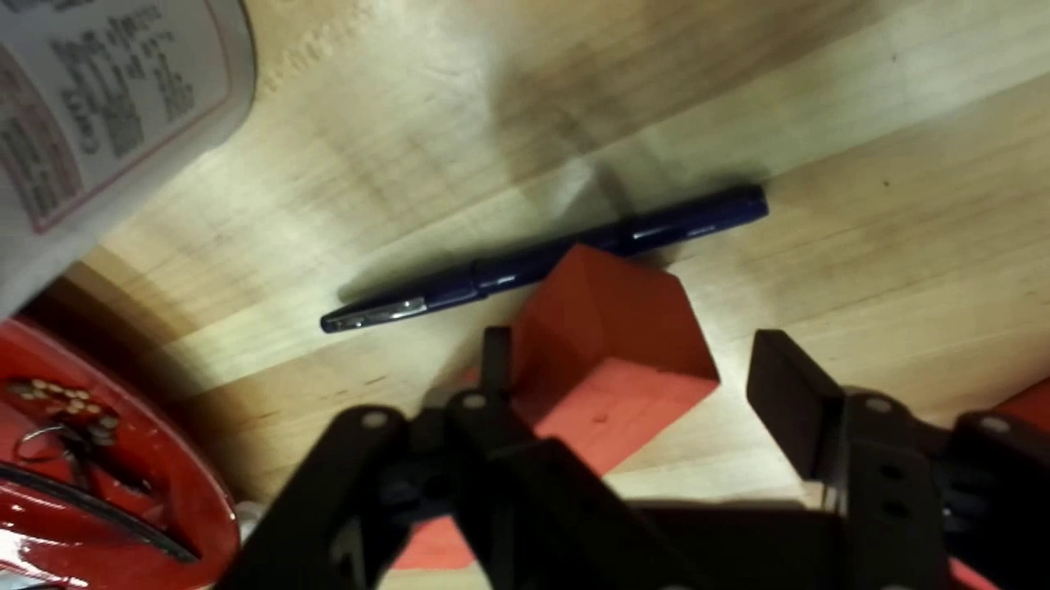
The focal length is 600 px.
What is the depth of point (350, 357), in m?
0.224
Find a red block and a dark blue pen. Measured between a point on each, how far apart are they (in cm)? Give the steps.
Red block: at (614, 363), depth ≈ 12.9 cm
Dark blue pen: at (705, 215), depth ≈ 15.6 cm
Difference across the image ≈ 4.5 cm
Depth difference = 15.6 - 12.9 = 2.7 cm
Distance = √(difference across the image² + depth difference²) = √(4.5² + 2.7²) = 5.2 cm
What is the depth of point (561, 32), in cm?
14.1
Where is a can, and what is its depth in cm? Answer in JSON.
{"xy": [129, 70], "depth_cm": 11.4}
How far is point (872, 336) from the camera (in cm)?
18.3
